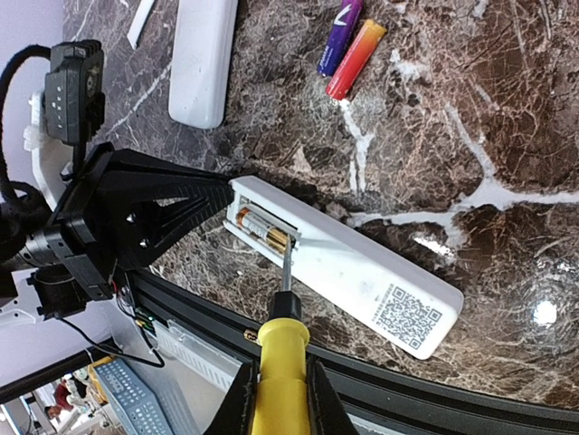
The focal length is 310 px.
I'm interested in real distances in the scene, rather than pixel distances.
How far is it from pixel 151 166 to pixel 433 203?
15.7 cm

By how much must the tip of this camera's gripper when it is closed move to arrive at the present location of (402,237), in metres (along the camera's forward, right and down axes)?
(0.053, 0.060, -0.042)

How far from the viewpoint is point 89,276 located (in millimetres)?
154

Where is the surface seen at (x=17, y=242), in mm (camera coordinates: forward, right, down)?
(150, -170, 16)

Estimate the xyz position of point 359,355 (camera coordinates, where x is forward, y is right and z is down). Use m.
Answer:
(0.182, 0.051, 0.088)

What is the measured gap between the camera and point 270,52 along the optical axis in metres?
0.167

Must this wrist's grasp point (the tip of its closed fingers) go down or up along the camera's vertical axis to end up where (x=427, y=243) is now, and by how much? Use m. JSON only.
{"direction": "up", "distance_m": 0.040}

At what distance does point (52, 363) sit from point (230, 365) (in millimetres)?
584

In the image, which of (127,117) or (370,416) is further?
(127,117)

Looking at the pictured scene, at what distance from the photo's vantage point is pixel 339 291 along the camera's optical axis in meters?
0.154

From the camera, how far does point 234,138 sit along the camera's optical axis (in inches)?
8.06

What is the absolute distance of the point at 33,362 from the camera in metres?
0.503

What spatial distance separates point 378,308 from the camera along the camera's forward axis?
14.0 cm

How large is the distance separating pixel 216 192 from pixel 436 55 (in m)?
0.140

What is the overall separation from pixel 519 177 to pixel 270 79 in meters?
0.143

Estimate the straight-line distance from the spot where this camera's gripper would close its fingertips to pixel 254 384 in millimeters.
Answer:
18

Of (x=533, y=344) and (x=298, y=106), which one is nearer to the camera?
(x=533, y=344)

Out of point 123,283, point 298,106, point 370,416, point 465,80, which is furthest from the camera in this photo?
point 123,283

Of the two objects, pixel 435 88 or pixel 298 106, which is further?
pixel 298 106

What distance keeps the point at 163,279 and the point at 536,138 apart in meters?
0.361

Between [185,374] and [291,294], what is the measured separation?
1.143 feet

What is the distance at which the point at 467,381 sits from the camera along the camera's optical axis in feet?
0.446

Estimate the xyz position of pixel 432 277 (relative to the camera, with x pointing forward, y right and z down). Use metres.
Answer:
(0.130, 0.070, 0.028)

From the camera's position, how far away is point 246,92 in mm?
187

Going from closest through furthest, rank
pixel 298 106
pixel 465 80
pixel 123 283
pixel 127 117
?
pixel 465 80 → pixel 298 106 → pixel 127 117 → pixel 123 283

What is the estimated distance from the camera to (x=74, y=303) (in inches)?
15.46

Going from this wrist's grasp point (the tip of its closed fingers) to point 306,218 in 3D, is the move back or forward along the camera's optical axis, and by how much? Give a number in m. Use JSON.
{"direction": "forward", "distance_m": 0.065}
